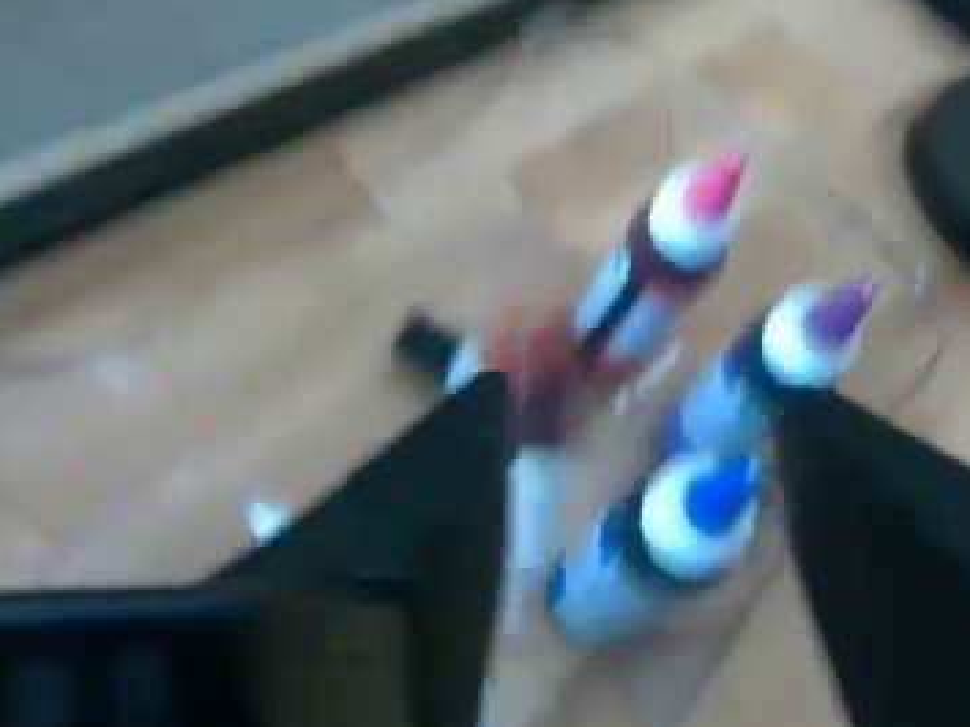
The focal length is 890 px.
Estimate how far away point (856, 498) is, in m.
0.082
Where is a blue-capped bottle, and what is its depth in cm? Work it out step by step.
Location: (665, 547)
Edges: (622, 500), (696, 592)
Apparent span = sqrt((696 - 622)^2 + (592 - 500)^2) = 118 px
True span ≈ 3.0 cm
Distance from the camera = focal length * true span / apparent span = 890 * 3.0 / 118 = 22.6 cm
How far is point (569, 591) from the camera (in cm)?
28.2
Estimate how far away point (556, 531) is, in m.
0.317
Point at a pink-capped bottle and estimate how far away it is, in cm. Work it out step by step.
Location: (659, 269)
Edges: (627, 234), (704, 291)
Apparent span = sqrt((704 - 627)^2 + (291 - 234)^2) = 96 px
True span ≈ 3.4 cm
Distance from the camera = focal length * true span / apparent span = 890 * 3.4 / 96 = 31.5 cm
